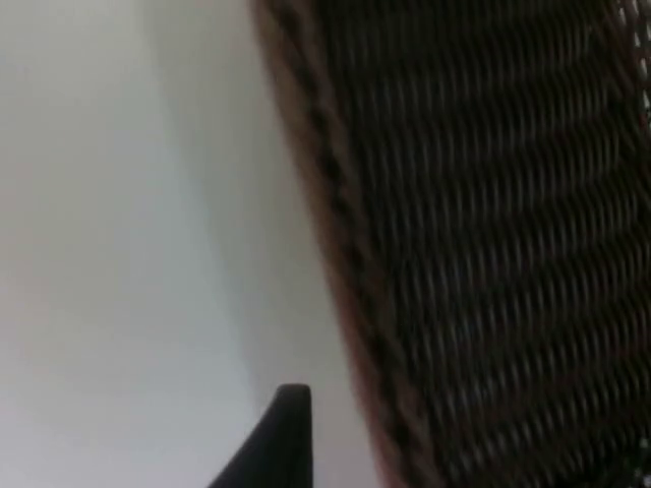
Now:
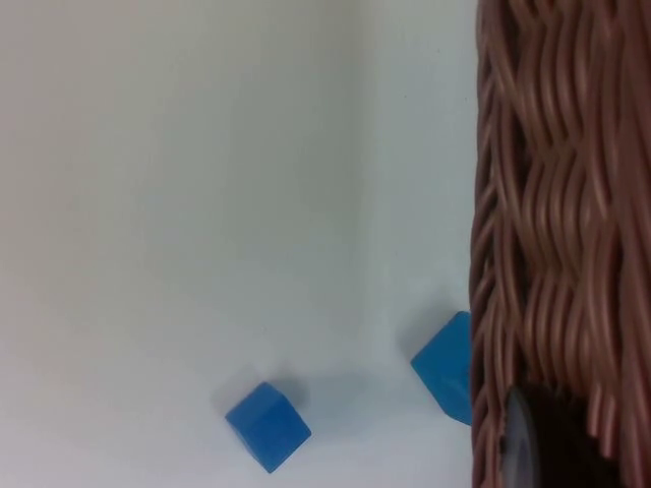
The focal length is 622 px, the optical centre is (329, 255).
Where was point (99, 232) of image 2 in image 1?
out of view
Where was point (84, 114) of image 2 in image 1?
out of view
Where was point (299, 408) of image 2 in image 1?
out of view
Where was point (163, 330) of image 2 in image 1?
out of view
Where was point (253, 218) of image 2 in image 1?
out of view
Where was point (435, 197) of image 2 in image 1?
out of view
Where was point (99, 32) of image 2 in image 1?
out of view
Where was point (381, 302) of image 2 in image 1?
out of view
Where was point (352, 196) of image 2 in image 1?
out of view
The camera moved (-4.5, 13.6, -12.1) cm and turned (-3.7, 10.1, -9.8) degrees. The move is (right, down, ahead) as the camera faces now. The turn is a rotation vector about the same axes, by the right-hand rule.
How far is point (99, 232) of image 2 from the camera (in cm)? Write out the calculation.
In image 1: out of view, so can't triangulate
Depth by eye ≈ 30.5 cm
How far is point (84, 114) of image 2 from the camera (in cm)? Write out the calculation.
In image 1: out of view, so can't triangulate
Depth by eye ≈ 30.0 cm
